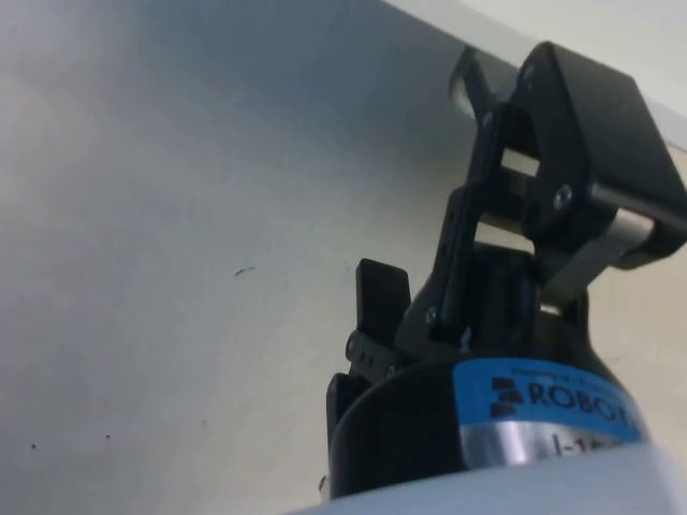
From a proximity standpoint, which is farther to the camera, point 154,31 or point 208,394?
point 208,394

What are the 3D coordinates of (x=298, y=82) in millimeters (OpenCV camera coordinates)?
(-34, -135, 473)

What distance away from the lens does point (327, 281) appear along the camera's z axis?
0.500m

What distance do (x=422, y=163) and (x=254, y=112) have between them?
129mm

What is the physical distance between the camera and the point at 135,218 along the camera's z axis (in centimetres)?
48.6

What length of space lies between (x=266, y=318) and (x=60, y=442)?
0.190 meters

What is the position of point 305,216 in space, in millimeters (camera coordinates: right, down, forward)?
(-30, -40, 491)

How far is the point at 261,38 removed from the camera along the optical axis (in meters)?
0.467

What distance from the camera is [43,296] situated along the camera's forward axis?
1.621 feet

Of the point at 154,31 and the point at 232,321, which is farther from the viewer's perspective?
the point at 232,321

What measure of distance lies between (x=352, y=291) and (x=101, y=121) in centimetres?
22.1

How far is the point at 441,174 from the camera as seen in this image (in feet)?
1.604

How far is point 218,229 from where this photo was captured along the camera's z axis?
49.0cm

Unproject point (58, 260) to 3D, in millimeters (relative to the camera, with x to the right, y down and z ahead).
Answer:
(-214, -7, 489)

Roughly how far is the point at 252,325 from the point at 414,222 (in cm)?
14.8

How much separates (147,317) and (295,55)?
0.736 feet

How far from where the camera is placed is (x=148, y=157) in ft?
1.570

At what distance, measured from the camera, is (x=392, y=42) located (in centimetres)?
47.1

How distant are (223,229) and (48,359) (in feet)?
0.553

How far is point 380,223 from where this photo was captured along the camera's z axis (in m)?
0.494
